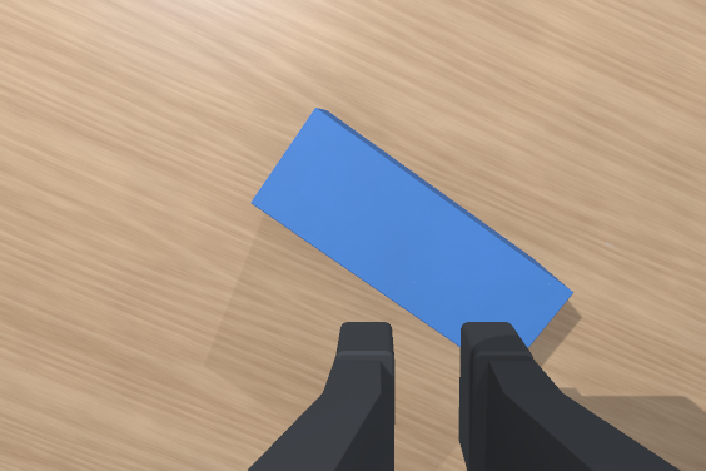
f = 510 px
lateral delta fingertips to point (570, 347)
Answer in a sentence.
In the left-right direction, point (570, 347) is displaced from the claw by 9.8 cm to the right.
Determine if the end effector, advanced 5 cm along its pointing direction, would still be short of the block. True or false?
true
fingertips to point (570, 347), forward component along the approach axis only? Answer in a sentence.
Ignoring sideways offset, point (570, 347) is ahead of the fingertips along the tool axis by 17.2 cm.
